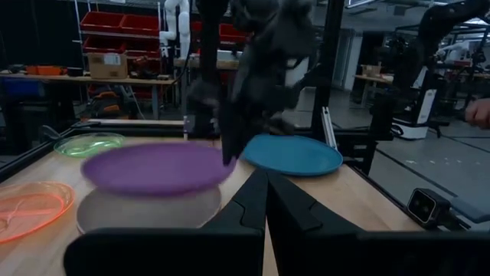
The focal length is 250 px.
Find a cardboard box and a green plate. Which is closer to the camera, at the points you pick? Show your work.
Cardboard box: pixel (108, 64), depth ≈ 294.3 cm
Green plate: pixel (82, 146), depth ≈ 62.8 cm
Comparison: 62.8 < 294.3
Closer to the camera: green plate
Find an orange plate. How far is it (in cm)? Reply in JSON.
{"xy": [36, 202], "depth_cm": 40.7}
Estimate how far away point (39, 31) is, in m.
3.08
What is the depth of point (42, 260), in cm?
29.7
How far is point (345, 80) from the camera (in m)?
5.03
